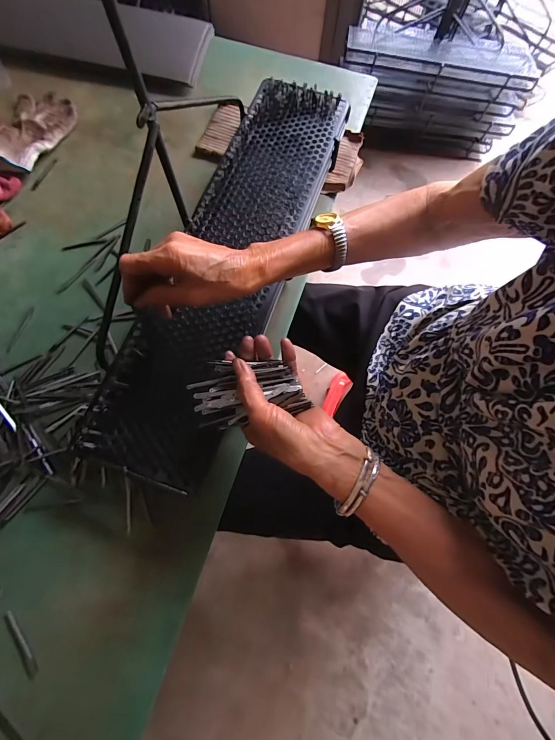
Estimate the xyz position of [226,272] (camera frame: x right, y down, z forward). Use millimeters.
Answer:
(-49, -94, 312)

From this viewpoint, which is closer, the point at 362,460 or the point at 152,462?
the point at 362,460

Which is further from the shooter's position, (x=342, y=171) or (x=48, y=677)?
(x=342, y=171)

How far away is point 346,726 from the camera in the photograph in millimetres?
848

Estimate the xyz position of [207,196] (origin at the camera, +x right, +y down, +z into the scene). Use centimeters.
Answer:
(-9.7, -24.1, 44.6)

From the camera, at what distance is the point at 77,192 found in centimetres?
52.5

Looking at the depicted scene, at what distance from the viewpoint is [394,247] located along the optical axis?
0.383m

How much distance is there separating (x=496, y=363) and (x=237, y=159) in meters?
0.424

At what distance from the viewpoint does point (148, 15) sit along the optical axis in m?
0.599

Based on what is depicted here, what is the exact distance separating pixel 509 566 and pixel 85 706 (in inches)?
15.98

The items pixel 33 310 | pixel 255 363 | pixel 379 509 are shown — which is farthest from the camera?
pixel 33 310

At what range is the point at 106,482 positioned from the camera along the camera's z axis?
1.356 feet

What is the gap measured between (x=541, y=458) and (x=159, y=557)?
37.6 cm

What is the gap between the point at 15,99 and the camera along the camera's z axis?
559 millimetres

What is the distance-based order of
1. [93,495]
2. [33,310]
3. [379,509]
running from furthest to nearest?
[33,310]
[93,495]
[379,509]

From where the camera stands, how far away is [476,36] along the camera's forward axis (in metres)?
1.191

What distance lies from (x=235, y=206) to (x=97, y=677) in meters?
0.545

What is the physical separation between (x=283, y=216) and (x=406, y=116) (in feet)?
3.782

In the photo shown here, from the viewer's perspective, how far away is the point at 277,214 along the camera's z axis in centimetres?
44.5

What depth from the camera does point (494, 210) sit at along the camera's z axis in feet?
0.913

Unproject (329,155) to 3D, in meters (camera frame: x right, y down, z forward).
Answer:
(0.077, -0.325, 0.482)

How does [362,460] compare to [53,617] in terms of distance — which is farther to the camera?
[53,617]

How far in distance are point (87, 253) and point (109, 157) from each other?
0.647ft
